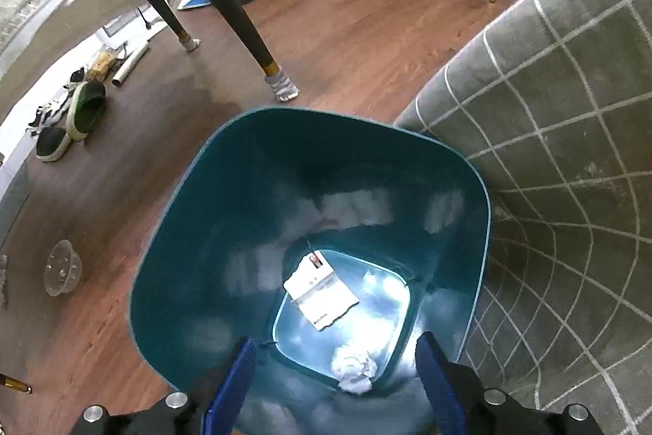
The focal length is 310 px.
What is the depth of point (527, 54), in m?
0.095
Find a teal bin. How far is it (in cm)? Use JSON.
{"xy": [217, 230], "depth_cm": 28.1}
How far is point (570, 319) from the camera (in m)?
0.144
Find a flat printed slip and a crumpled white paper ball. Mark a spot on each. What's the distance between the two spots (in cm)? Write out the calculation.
Flat printed slip: at (321, 290), depth ≈ 44.4 cm
Crumpled white paper ball: at (354, 369), depth ≈ 39.6 cm
Gap in the image plane ≈ 11.5 cm
Depth gap = 44.4 - 39.6 = 4.8 cm
Distance = sqrt(gap in the image plane^2 + depth gap^2) = sqrt(11.5^2 + 4.8^2) = 12.5 cm
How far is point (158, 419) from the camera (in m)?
0.062
